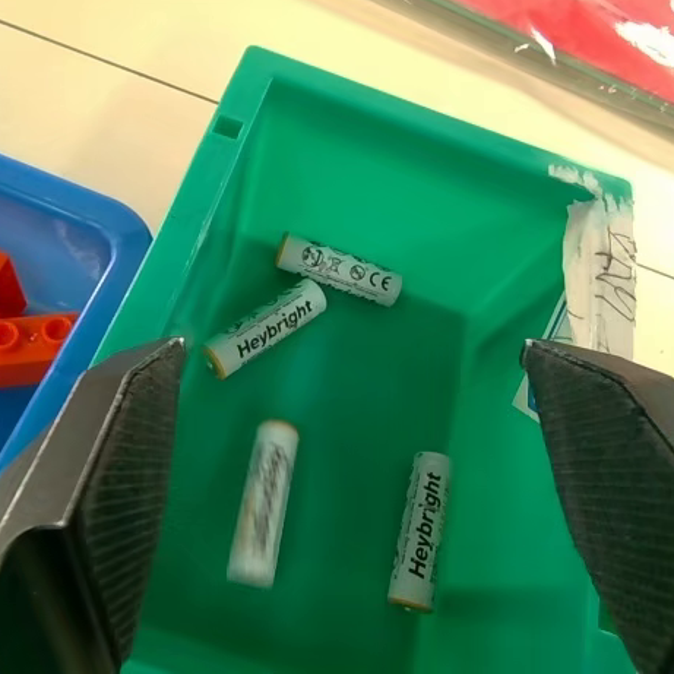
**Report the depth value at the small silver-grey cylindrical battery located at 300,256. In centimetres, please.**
22.5 centimetres

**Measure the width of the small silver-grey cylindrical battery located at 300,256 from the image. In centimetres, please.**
1.4 centimetres

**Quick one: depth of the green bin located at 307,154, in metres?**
0.193 metres

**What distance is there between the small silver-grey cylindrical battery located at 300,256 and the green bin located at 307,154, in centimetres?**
4.4 centimetres

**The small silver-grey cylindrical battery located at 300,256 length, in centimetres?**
5.1 centimetres

